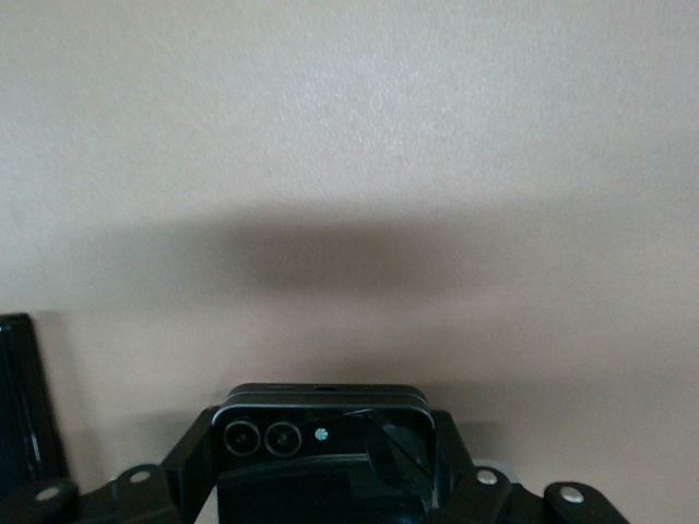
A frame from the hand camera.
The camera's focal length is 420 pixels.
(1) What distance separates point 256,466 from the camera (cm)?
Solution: 13.2 cm.
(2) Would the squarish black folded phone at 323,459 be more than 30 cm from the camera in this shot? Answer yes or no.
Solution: No.
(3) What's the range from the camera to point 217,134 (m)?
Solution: 0.130 m.
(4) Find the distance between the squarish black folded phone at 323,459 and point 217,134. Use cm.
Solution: 10.6 cm.
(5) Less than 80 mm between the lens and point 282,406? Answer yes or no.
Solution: No.
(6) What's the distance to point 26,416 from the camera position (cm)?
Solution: 14.0 cm.
